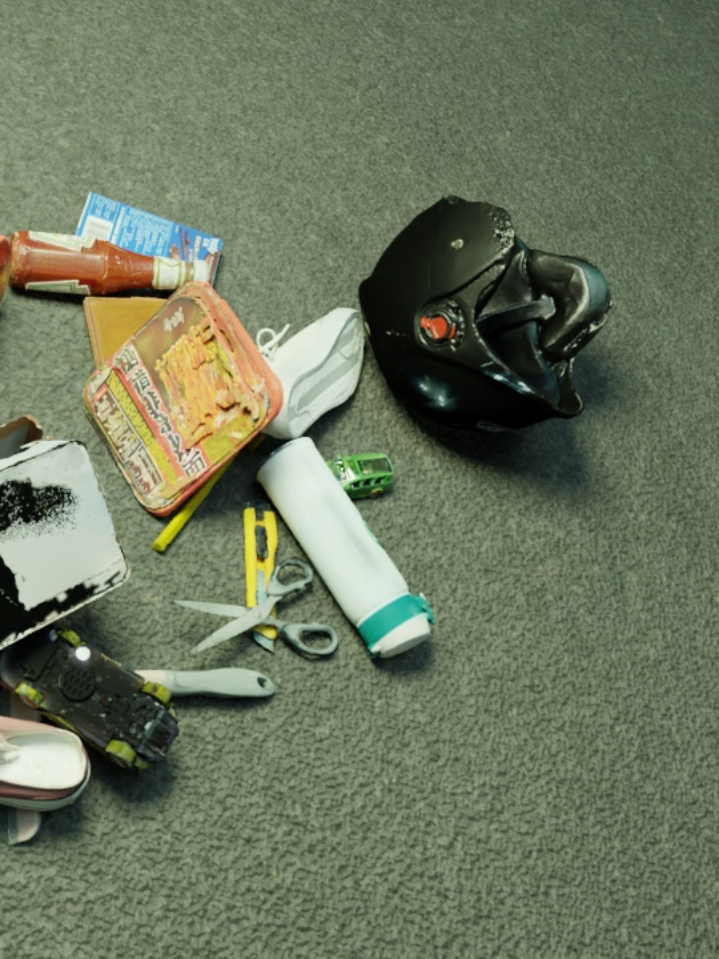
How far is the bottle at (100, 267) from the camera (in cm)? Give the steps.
Opposite edges: (10, 258), (211, 279)
True size across the view ≈ 21.0 cm
Size in the image = √((211 - 10)² + (279 - 258)²) = 202 px
Focal length ≈ 1220 px
Distance = focal length × true size / size in the image = 1220 × 21.0 / 202 = 126.8 cm
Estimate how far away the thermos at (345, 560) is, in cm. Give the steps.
Opposite edges: (280, 447), (413, 647)
True size across the view ≈ 23.0 cm
Size in the image = √((413 - 280)² + (647 - 447)²) = 240 px
Distance = focal length × true size / size in the image = 1220 × 23.0 / 240 = 116.9 cm
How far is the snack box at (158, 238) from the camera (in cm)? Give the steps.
Opposite edges: (81, 211), (220, 262)
True size across the view ≈ 16.1 cm
Size in the image = √((220 - 81)² + (262 - 211)²) = 148 px
Distance = focal length × true size / size in the image = 1220 × 16.1 / 148 = 132.7 cm
